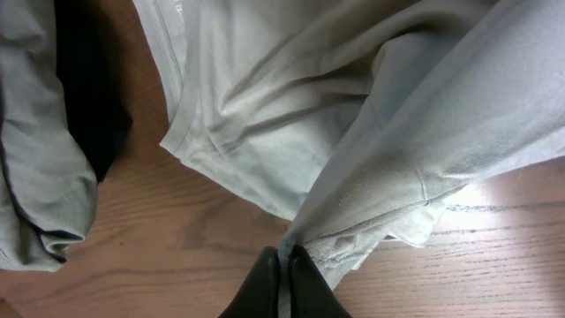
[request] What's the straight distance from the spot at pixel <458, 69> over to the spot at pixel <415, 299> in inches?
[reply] Just about 7.7 in.
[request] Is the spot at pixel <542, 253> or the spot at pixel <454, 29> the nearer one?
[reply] I'd say the spot at pixel <454, 29>.
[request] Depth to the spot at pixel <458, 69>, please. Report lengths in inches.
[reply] Its depth is about 6.0 in.
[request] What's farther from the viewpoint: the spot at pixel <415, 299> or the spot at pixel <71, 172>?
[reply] I'd go with the spot at pixel <415, 299>.
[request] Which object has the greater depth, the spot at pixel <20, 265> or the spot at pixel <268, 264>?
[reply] The spot at pixel <20, 265> is further.
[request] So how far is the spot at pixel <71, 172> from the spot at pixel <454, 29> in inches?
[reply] roughly 9.9 in
